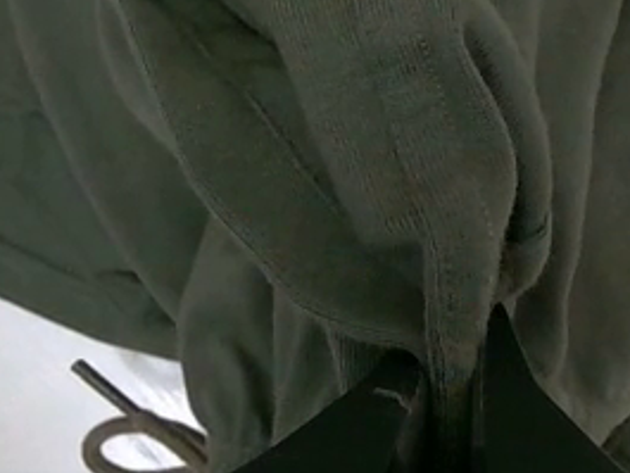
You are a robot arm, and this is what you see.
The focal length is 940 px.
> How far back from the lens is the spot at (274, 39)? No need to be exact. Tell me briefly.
14cm or so.
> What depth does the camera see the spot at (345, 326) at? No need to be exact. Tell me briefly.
Estimated at 13cm.
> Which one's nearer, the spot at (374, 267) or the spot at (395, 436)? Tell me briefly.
The spot at (395, 436), I think.
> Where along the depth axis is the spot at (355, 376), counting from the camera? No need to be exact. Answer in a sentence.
Its depth is about 13cm.
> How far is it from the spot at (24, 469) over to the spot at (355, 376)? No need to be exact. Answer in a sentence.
They're about 24cm apart.
